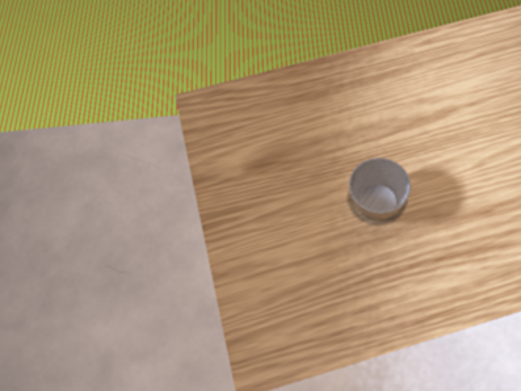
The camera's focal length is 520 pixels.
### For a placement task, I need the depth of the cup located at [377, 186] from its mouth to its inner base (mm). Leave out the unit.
46

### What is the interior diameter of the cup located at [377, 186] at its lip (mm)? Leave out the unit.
66

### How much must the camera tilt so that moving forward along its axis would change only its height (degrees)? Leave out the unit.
27

